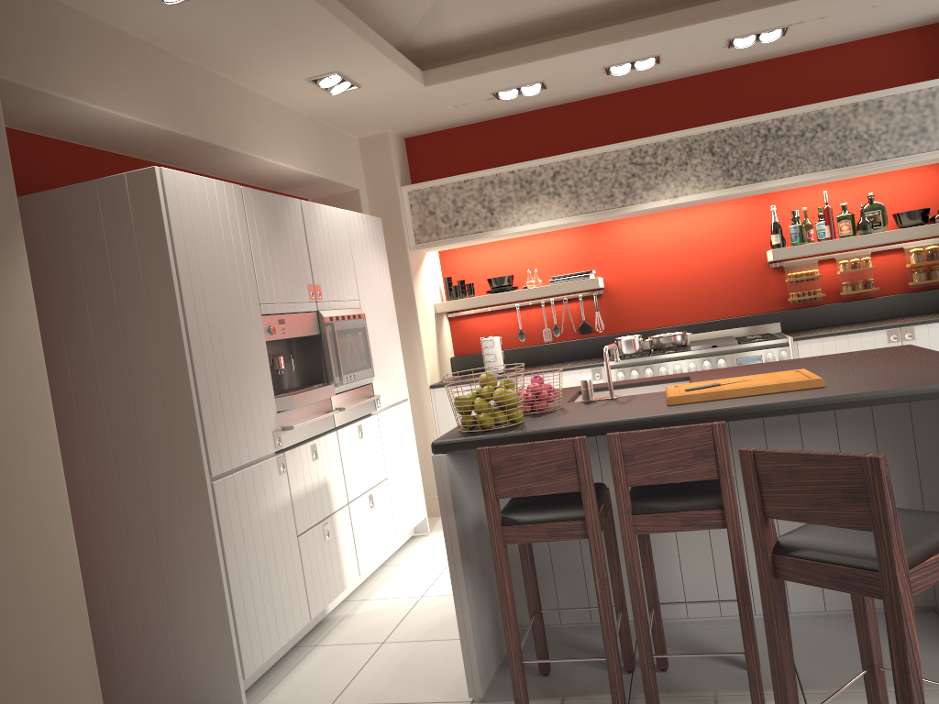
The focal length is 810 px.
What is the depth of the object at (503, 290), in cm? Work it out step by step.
Endpoints: (486, 291), (517, 287)
Real size ≈ 25.9 cm
Size in the image = √((517 - 486)² + (291 - 287)²) = 31 px
Distance from the camera = focal length · real size / size in the image = 810 · 25.9 / 31 = 676.7 cm
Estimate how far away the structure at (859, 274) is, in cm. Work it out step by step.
Endpoints: (853, 252), (860, 297)
Real size ≈ 34.7 cm
Size in the image = √((860 - 853)² + (297 - 252)²) = 46 px
Distance from the camera = focal length · real size / size in the image = 810 · 34.7 / 46 = 611.0 cm
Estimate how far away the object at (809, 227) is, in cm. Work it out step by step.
Endpoints: (805, 206), (809, 243)
Real size ≈ 28.1 cm
Size in the image = √((809 - 805)² + (243 - 206)²) = 37 px
Distance from the camera = focal length · real size / size in the image = 810 · 28.1 / 37 = 615.2 cm
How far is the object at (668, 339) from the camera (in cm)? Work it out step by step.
Endpoints: (649, 344), (688, 339)
Real size ≈ 30.7 cm
Size in the image = √((688 - 649)² + (344 - 339)²) = 39 px
Distance from the camera = focal length · real size / size in the image = 810 · 30.7 / 39 = 637.6 cm
